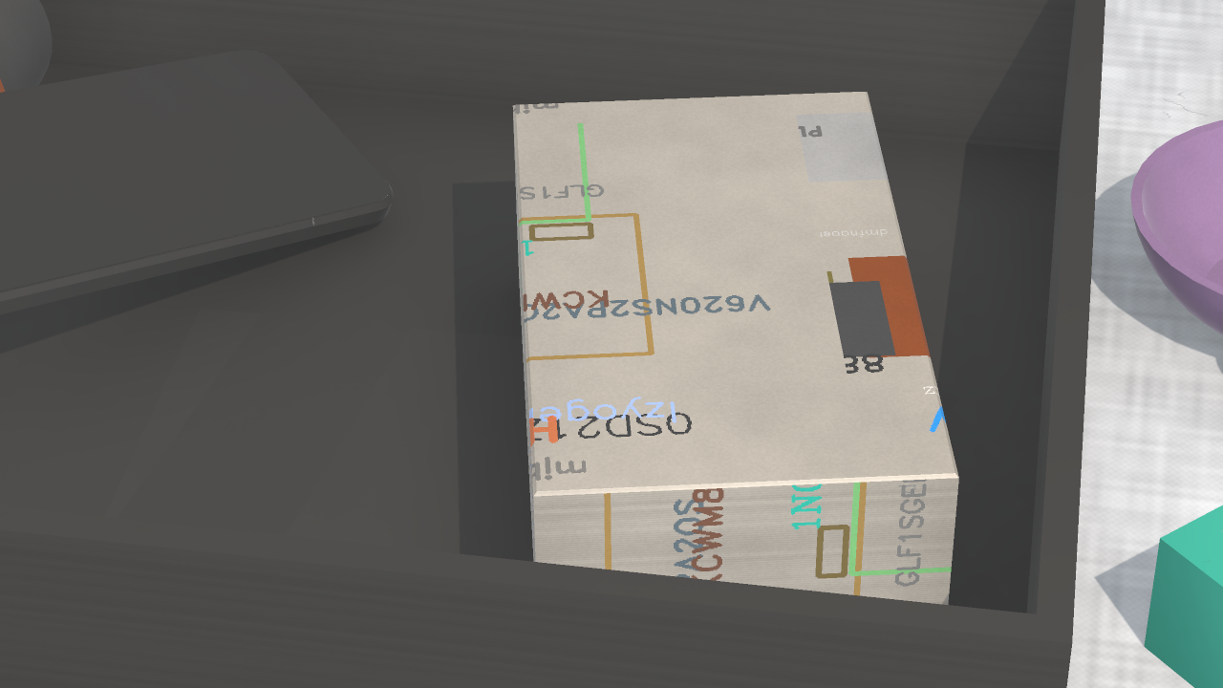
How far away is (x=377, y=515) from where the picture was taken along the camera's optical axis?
724mm

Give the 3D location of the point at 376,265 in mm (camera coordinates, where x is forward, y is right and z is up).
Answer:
(811, -67, 23)

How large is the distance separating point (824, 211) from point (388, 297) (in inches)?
5.50

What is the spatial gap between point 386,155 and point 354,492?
15.7cm

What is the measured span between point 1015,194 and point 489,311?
0.537ft

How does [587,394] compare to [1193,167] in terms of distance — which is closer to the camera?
[587,394]

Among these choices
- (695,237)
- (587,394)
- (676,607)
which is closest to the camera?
(676,607)

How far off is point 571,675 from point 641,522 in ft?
0.16

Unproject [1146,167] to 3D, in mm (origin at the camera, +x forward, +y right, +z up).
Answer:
(793, 150, 50)

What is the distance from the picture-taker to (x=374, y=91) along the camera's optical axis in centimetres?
88.2

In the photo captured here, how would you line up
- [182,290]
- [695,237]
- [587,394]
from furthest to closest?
[182,290], [695,237], [587,394]

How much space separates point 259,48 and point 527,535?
0.761 ft

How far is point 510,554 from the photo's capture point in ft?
2.33

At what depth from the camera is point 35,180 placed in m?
0.76

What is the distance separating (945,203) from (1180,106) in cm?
9.6

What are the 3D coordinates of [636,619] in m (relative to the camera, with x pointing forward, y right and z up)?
(0.597, 0.005, -0.058)

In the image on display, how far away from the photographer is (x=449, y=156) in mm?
855

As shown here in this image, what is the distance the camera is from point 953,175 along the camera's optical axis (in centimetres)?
84.4

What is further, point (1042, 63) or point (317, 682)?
point (1042, 63)

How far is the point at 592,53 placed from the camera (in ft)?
2.82

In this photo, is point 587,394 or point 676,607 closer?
point 676,607

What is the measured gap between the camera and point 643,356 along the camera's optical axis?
0.68 m

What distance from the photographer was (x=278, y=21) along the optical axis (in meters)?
0.87
